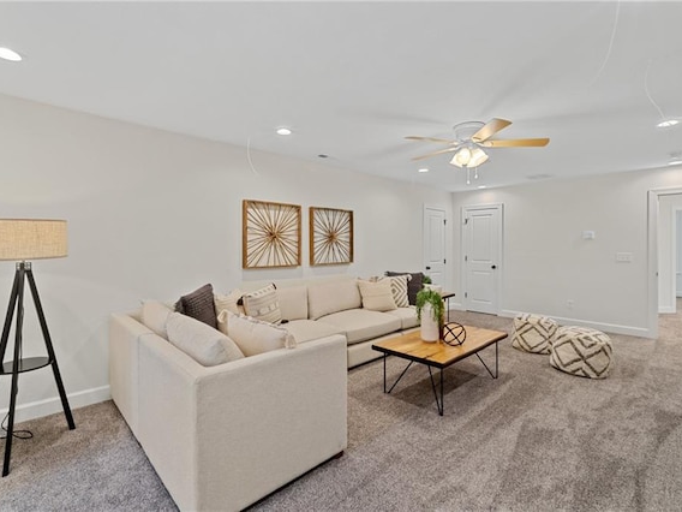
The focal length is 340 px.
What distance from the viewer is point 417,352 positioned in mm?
2860

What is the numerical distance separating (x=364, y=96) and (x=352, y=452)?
244 cm

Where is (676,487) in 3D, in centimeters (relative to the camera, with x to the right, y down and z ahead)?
(185, 127, 189)

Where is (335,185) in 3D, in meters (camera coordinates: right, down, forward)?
(-0.08, -1.00, 4.86)

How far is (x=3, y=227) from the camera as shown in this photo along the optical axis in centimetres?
204

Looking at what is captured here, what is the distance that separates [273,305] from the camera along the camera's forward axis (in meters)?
3.55

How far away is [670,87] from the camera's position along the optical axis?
2.34 metres

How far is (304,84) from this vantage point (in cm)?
233

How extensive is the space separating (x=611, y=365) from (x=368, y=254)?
10.4 feet

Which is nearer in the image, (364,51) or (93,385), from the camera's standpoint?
(364,51)

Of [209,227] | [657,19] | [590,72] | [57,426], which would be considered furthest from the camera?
[209,227]

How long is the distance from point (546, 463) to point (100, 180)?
3884 mm

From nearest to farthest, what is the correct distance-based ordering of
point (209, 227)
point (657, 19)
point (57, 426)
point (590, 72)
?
point (657, 19), point (590, 72), point (57, 426), point (209, 227)

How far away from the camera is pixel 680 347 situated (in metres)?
4.36

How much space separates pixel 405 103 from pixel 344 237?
253cm

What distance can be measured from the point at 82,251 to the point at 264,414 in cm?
223

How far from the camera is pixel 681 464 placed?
6.82ft

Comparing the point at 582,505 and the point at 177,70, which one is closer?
the point at 582,505

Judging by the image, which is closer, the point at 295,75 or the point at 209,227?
the point at 295,75

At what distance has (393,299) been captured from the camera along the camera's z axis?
4.61 meters

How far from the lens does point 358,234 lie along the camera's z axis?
204 inches

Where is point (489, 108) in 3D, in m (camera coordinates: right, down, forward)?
(1.16, -1.15, 2.67)

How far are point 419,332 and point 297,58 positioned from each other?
2.57m
